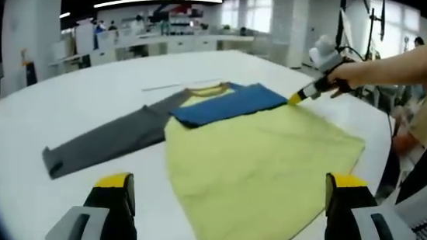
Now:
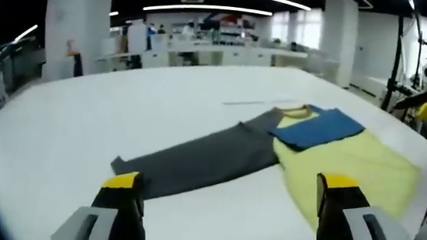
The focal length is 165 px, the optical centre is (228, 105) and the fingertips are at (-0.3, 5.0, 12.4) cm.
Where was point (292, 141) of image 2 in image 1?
[186, 119]
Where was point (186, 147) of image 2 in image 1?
[93, 132]
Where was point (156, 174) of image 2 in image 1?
[68, 156]
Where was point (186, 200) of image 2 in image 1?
[82, 176]
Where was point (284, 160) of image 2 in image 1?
[172, 136]
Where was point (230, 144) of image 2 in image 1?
[128, 126]
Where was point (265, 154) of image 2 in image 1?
[156, 132]
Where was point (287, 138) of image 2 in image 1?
[184, 116]
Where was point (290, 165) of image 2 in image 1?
[177, 141]
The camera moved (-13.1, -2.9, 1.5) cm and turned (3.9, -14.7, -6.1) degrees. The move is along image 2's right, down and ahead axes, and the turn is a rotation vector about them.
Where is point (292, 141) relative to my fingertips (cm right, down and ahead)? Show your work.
Same point in image 1: (186, 119)
Lens distortion: too large to triangulate
Depth by eye: about 31.5 cm
Right of the camera: about 13.0 cm
Down from the camera: about 7.3 cm
Offset = (right, down, depth) - fingertips = (13.0, 7.3, 31.5) - (-0.3, 5.0, 12.4) = (13.3, 2.3, 19.1) cm
Between the fingers? no
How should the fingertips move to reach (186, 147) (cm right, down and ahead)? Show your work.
Same point in image 1: (93, 132)
Lens distortion: too large to triangulate
Depth by eye: about 29.5 cm
Right of the camera: about -7.9 cm
Down from the camera: about 7.9 cm
Offset = (right, down, depth) - fingertips = (-7.9, 7.9, 29.5) - (-0.3, 5.0, 12.4) = (-7.6, 2.9, 17.1) cm
Between the fingers? no
